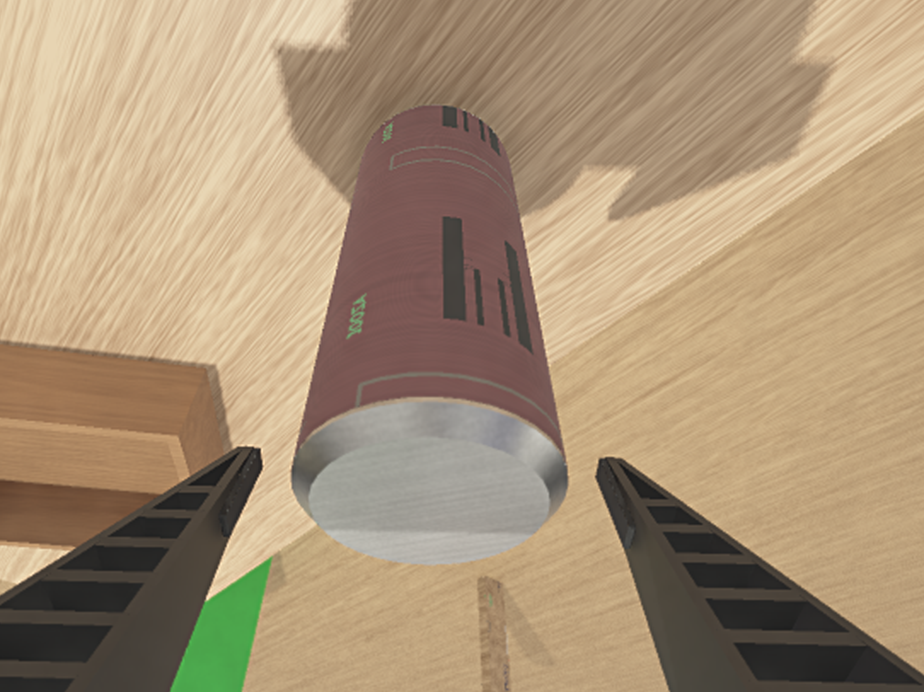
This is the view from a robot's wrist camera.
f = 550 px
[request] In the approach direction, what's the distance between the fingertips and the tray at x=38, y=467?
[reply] Around 14.7 cm
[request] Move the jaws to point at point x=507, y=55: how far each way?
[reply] 2.2 cm right, 9.0 cm up
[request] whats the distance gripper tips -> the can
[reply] Around 4.9 cm
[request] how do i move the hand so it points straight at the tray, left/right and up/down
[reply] 23.4 cm left, 11.3 cm down
